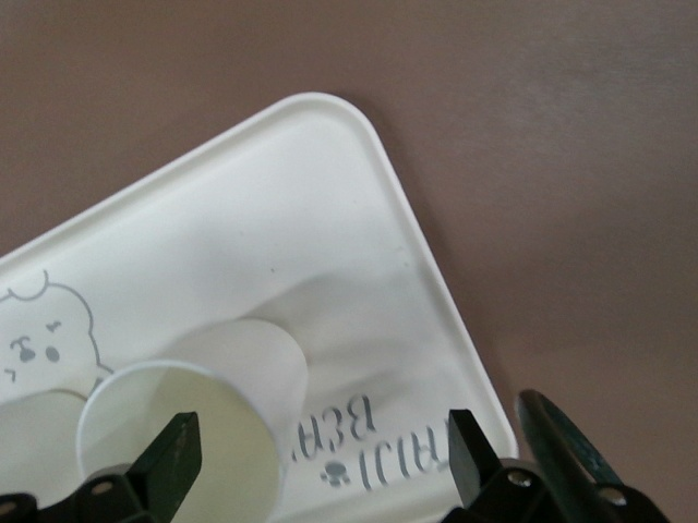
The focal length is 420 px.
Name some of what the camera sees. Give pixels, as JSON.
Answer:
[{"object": "cup", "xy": [238, 458]}]

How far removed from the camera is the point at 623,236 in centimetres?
19.5

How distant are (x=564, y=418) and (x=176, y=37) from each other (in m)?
0.230

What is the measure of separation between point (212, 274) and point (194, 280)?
11 mm

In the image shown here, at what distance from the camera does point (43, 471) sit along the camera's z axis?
227 millimetres

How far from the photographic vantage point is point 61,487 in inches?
8.88

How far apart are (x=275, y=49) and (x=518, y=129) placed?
120 millimetres

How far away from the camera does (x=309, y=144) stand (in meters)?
0.201

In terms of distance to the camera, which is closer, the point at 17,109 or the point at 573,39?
the point at 573,39

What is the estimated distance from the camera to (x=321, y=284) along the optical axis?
21.4cm

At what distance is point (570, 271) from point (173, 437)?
182 mm

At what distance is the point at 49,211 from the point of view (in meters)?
0.229

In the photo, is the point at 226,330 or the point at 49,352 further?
the point at 49,352

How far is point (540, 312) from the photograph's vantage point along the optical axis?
0.206 m

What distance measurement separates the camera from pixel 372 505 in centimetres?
23.2

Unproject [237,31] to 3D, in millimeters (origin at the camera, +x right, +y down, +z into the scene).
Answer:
(-55, -112, 201)

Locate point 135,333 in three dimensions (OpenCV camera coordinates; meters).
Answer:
(-0.119, 0.039, 0.231)
